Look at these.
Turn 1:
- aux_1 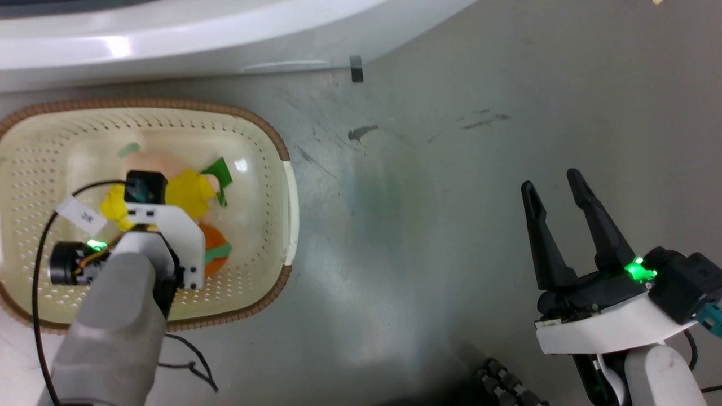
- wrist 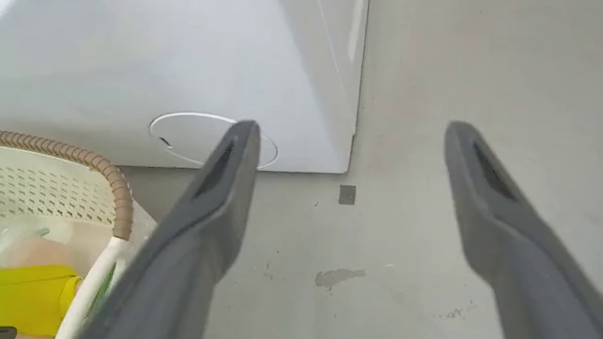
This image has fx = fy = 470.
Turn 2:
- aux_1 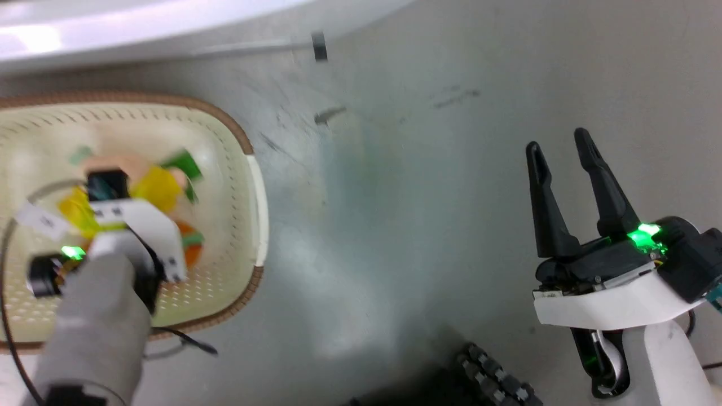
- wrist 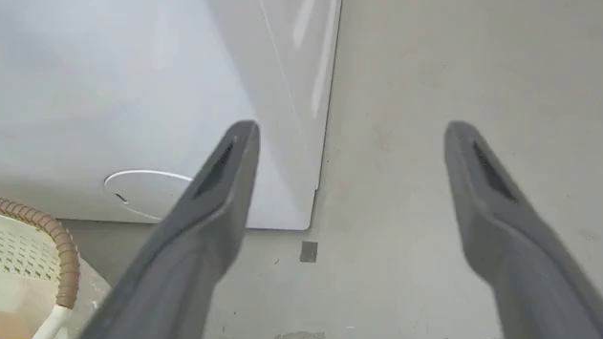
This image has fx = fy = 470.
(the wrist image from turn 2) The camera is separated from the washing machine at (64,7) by 229 millimeters.
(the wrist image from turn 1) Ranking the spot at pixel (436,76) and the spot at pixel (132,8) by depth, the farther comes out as the spot at pixel (436,76).
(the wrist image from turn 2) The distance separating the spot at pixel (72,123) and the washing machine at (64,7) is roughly 118 millimeters.
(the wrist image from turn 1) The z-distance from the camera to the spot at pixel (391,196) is 472 millimeters.
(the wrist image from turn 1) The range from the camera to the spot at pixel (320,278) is 455 millimeters.
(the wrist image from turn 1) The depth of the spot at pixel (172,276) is 76 millimeters.
